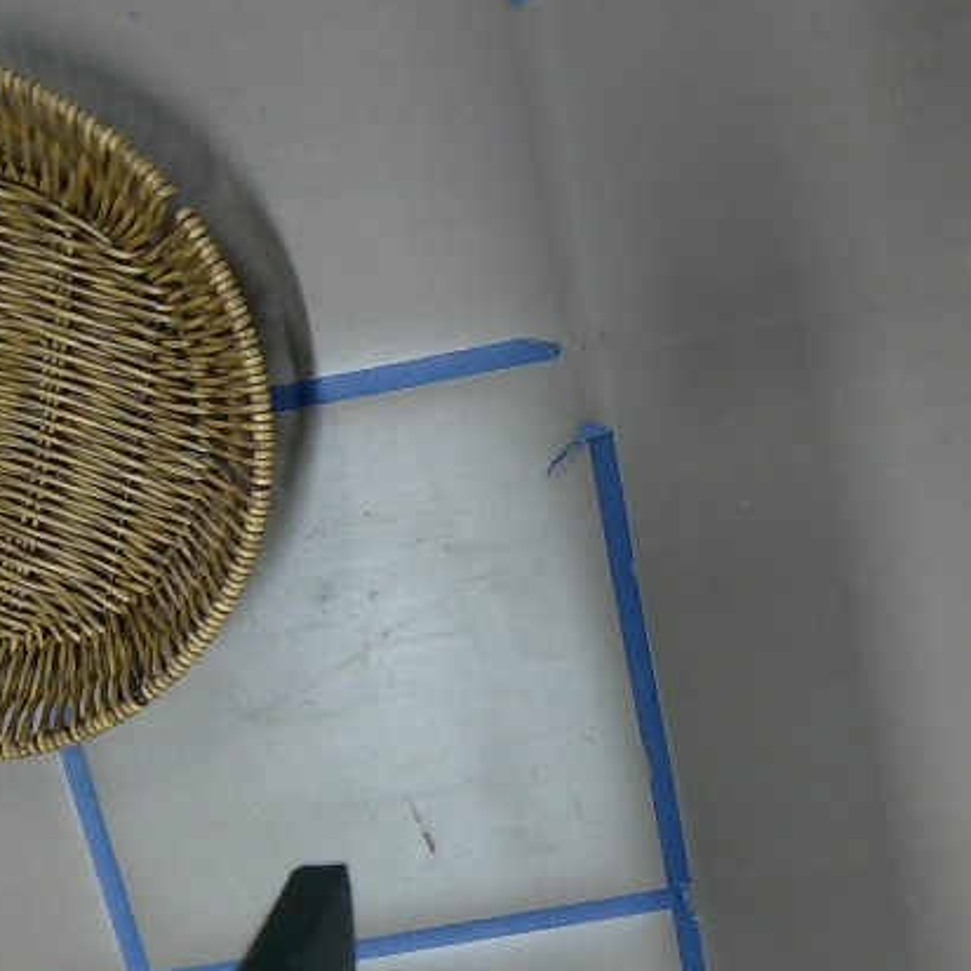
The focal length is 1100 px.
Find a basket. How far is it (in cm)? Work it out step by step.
Position in the image: (50, 398)
Opposite edges: (45, 88), (45, 751)
Apparent size = 751 − 88 = 663 px
Actual size ≈ 23.4 cm
Distance from the camera = focal length × actual size / apparent size = 1100 × 23.4 / 663 = 38.8 cm
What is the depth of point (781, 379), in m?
0.41
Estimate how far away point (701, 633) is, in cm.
44.0
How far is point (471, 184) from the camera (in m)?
0.39
